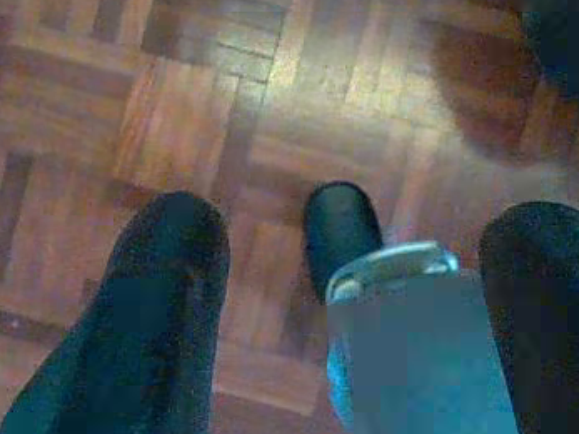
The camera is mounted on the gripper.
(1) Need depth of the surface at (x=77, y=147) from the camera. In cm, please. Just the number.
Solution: 65.3
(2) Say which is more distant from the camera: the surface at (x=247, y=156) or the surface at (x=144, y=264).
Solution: surface at (x=247, y=156)
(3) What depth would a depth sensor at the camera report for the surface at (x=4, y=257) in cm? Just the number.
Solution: 66.1
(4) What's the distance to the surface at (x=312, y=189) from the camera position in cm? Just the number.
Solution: 65.1
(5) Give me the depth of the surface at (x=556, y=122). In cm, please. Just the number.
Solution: 64.3
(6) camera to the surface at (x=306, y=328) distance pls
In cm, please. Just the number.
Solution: 66.1
